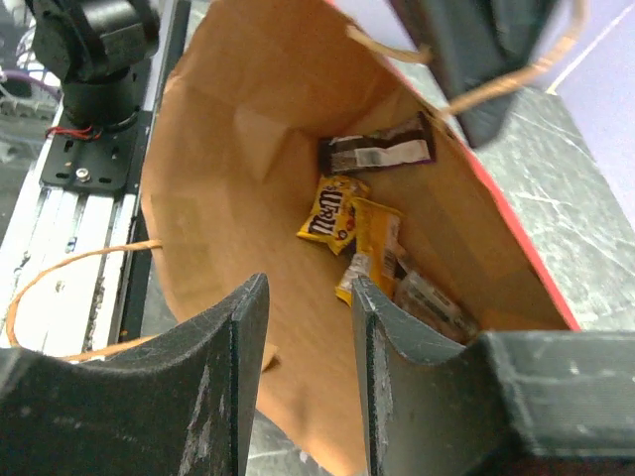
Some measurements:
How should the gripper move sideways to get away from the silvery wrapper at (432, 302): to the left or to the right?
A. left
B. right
A

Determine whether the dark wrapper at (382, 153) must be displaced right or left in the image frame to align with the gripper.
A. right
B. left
B

